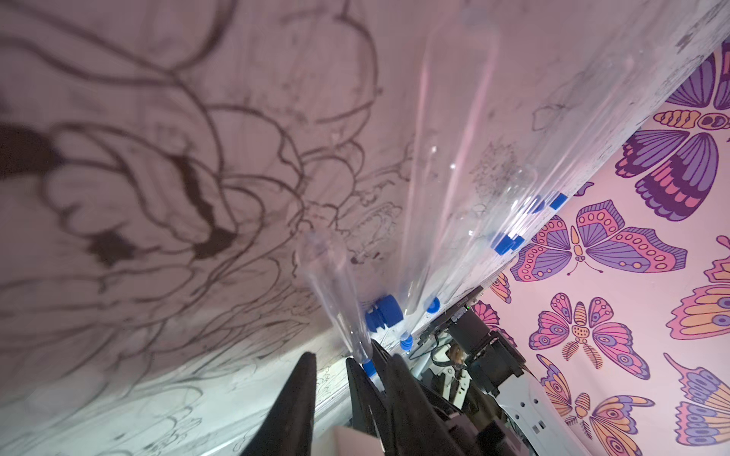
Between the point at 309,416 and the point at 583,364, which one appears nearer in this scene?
the point at 309,416

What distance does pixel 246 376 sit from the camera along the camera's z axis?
0.11 metres

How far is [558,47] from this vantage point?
0.09 meters

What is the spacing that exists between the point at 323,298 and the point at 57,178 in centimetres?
8.2

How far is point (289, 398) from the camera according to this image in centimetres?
7.0

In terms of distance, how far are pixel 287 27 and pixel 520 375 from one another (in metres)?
0.51

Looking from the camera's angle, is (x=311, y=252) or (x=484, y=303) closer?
(x=311, y=252)

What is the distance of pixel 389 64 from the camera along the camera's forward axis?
0.169 feet

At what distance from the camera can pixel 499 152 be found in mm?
117

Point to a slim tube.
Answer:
[335,292]

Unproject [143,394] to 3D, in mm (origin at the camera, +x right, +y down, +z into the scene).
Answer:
(-60, 46, 74)

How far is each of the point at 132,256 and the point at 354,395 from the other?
0.17m

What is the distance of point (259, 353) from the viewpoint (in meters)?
0.10

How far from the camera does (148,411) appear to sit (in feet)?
0.27

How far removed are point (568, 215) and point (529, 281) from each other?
7.23 inches

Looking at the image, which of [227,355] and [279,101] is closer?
[279,101]

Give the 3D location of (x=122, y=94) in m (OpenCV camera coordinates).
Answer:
(-0.029, -0.015, 0.032)

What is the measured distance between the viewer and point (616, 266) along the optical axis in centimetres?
54.6
